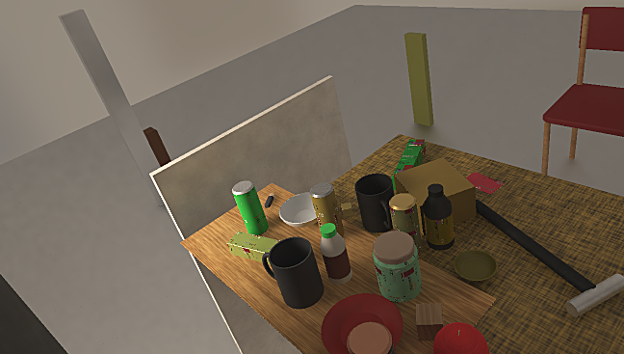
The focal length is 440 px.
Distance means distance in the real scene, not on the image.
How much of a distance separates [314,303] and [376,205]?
0.243m

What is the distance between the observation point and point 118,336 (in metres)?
2.172

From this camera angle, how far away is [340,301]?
32.94 inches

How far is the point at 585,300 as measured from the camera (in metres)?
0.708

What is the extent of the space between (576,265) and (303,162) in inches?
34.96

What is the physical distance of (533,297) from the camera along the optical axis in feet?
2.512

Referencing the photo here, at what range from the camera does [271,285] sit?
3.080ft

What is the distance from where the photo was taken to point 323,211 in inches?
37.64

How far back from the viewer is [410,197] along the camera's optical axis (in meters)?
0.859

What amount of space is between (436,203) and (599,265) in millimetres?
310

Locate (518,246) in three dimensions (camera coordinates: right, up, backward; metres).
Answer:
(0.414, -0.139, -0.868)

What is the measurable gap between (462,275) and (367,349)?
300 millimetres

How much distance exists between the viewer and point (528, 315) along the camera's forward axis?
739mm

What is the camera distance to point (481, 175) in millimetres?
1082

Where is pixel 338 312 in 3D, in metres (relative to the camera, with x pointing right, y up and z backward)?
(0.050, -0.251, -0.824)

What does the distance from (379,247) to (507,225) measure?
0.969 ft

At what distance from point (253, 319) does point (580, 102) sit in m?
1.809

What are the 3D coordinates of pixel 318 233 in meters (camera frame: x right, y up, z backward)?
(0.016, -0.134, -1.042)
